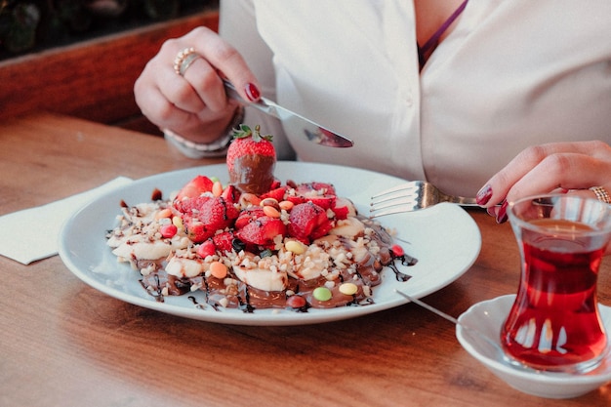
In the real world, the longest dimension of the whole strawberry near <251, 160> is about 2 in.
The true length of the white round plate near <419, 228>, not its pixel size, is 11 in.
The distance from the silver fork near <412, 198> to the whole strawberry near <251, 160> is 4 in.
